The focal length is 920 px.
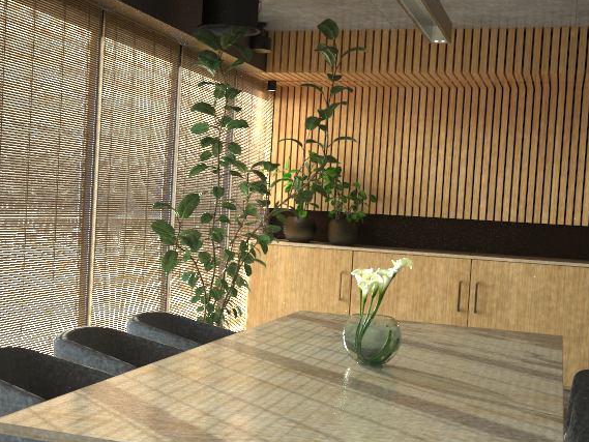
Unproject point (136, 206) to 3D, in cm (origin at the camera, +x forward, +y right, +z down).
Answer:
(742, -129, -12)

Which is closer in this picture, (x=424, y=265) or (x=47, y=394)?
(x=47, y=394)

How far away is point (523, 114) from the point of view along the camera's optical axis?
10095 mm

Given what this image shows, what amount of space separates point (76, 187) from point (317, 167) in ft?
15.9

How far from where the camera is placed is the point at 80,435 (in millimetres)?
2913

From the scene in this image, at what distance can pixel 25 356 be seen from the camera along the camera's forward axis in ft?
14.6

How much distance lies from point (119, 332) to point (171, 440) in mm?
2461

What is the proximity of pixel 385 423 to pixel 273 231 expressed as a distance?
197 inches

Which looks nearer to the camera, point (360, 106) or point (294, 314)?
point (294, 314)

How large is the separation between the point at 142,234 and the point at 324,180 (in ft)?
11.6

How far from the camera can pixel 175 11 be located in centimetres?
736

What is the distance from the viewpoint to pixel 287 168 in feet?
34.5

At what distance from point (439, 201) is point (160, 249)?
368 centimetres

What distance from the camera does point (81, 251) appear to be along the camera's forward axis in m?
6.75

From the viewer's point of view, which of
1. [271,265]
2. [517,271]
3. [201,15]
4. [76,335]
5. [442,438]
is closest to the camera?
[442,438]

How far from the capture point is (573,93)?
10.2 m

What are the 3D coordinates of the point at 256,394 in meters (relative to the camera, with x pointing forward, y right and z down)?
(3.73, -0.16, 0.71)

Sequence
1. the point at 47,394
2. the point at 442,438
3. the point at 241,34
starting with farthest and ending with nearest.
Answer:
the point at 241,34, the point at 47,394, the point at 442,438

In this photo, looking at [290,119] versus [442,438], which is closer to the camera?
[442,438]

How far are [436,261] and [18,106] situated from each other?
17.4 ft

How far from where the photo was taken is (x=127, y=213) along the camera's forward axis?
7.28 meters

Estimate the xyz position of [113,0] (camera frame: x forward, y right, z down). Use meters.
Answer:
(6.41, -1.27, -1.55)

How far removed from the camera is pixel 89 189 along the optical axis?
6644 mm
